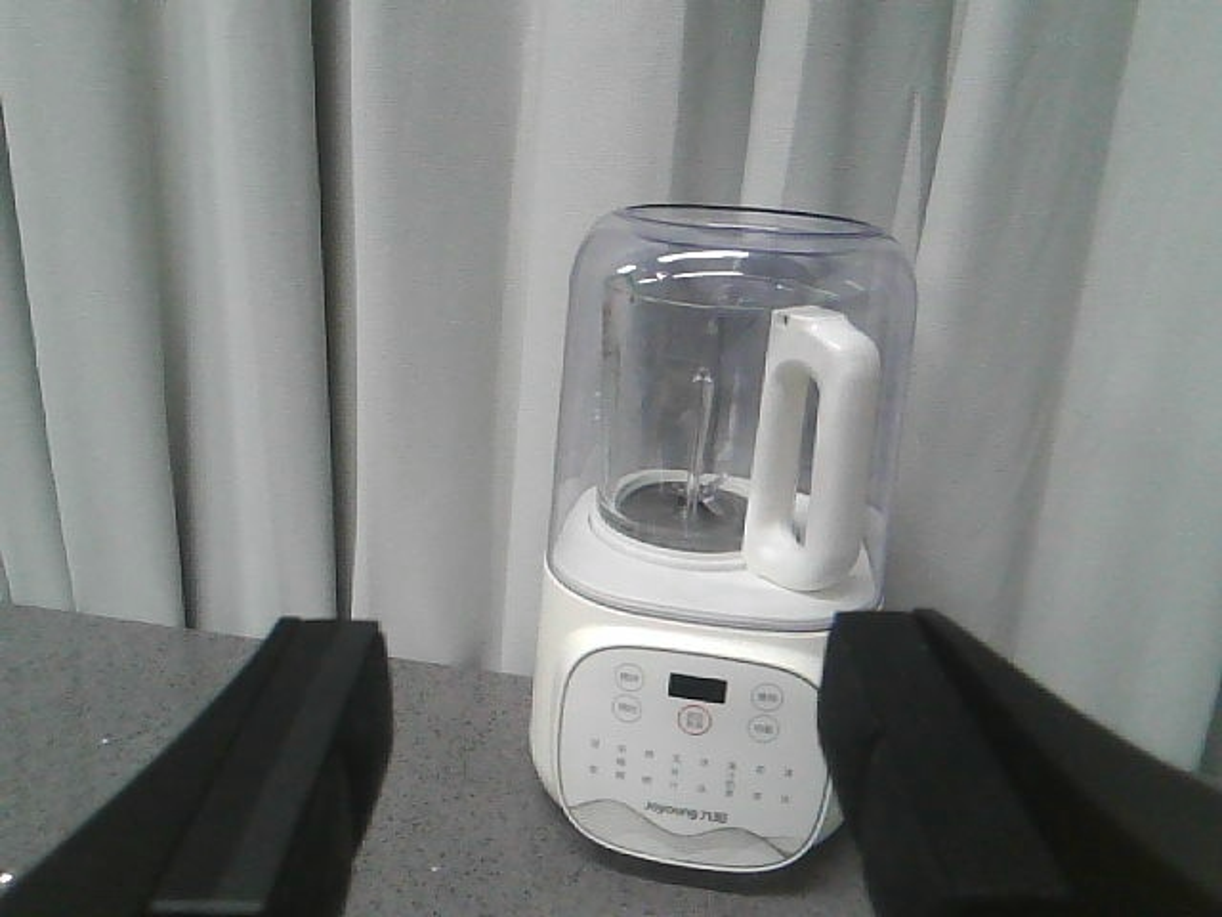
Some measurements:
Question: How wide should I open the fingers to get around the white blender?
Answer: That'd be about 195 millimeters.

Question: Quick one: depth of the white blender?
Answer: 524 millimeters or so.

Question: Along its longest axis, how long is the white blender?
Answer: It's 365 millimeters long.

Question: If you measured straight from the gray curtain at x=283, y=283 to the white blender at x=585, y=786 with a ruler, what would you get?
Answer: That's roughly 394 millimeters.

